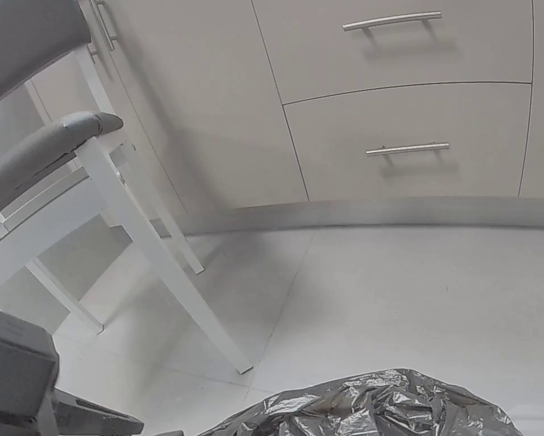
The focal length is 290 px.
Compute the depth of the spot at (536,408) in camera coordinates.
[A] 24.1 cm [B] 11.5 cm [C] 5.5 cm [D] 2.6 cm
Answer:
[A] 24.1 cm
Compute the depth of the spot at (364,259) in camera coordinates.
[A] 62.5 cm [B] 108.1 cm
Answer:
[A] 62.5 cm
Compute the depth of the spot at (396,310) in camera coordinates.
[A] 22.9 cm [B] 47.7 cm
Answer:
[B] 47.7 cm
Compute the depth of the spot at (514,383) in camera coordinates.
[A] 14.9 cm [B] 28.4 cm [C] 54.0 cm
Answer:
[B] 28.4 cm
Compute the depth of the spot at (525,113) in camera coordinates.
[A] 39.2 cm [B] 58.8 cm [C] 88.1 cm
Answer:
[A] 39.2 cm
